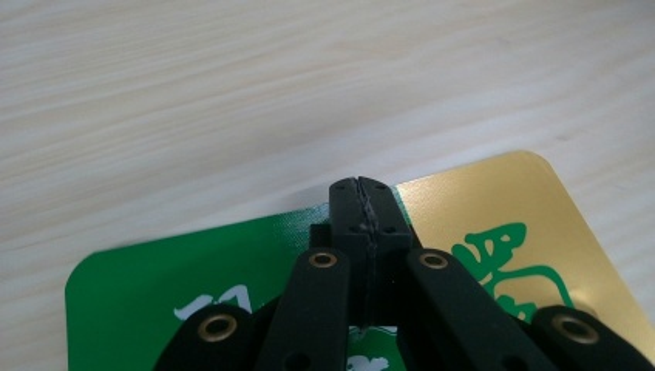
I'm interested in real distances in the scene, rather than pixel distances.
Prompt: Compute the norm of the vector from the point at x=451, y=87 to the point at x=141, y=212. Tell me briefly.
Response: My estimate is 12.9 cm.

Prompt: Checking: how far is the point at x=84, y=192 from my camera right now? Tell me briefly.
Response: Maybe 11.7 cm.

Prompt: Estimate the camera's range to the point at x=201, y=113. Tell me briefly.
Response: It's 13.2 cm away.

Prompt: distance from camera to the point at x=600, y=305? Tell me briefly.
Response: The depth is 8.9 cm.

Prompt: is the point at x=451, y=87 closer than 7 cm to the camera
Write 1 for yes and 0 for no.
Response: 0

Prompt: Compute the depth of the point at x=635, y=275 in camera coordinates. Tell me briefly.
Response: Maybe 10.7 cm.

